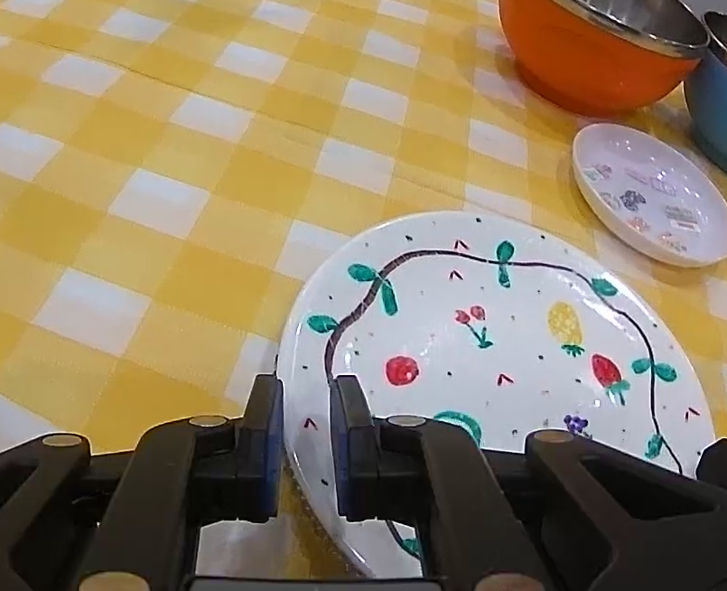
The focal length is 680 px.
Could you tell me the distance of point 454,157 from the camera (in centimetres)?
29.6

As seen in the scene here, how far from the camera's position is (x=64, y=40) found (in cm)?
27.9

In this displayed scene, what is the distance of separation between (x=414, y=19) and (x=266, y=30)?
0.332 feet

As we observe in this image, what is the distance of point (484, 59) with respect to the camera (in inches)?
14.50

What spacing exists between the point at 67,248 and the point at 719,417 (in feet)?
0.820

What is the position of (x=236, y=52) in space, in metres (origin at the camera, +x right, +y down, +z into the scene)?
(-0.060, -0.116, 0.305)

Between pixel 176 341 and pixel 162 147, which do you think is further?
pixel 162 147

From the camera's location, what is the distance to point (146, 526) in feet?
0.235

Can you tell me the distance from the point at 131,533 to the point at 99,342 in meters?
0.130

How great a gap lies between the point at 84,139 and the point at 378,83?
0.485 ft

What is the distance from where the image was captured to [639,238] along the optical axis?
28.0 centimetres

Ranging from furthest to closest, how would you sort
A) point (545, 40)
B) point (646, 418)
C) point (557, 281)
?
point (545, 40), point (557, 281), point (646, 418)

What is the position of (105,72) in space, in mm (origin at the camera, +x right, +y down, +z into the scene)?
(-113, -97, 270)

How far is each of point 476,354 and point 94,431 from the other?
113mm

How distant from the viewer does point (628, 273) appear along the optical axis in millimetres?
278

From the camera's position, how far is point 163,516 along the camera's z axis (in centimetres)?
7.4

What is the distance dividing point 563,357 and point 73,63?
0.774 ft

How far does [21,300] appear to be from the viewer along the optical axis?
0.189 metres

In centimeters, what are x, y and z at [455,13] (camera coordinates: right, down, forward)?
(6.1, -17.9, 40.3)

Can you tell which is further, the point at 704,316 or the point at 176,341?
the point at 704,316

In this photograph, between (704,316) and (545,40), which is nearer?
(704,316)

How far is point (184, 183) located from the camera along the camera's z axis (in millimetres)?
239

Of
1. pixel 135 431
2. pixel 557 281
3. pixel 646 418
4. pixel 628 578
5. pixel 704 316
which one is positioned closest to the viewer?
pixel 628 578
